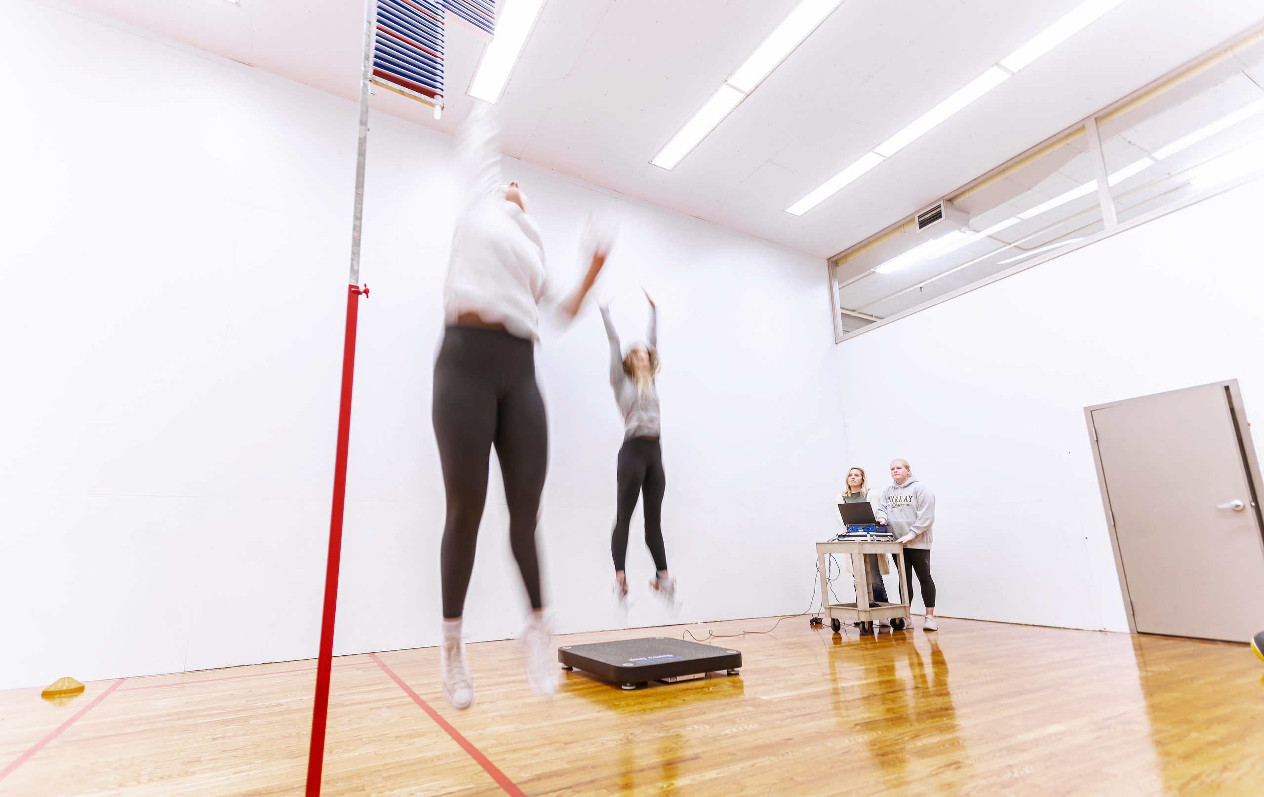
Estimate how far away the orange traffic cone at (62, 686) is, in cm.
320.5
